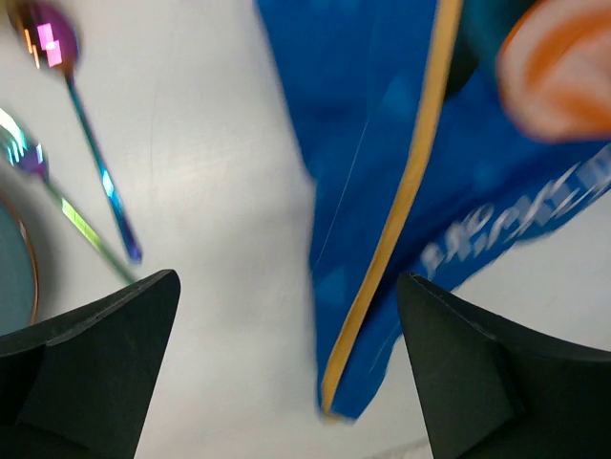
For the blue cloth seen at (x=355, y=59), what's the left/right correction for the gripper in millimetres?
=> 46 mm right
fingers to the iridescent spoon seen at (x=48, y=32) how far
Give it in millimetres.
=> 261 mm
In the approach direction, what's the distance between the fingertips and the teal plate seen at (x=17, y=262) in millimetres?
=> 69 mm
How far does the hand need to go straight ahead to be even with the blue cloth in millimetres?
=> 202 mm
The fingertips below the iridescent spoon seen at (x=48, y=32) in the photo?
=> yes
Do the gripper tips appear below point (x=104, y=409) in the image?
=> no
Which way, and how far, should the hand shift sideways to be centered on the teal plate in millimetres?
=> 198 mm left
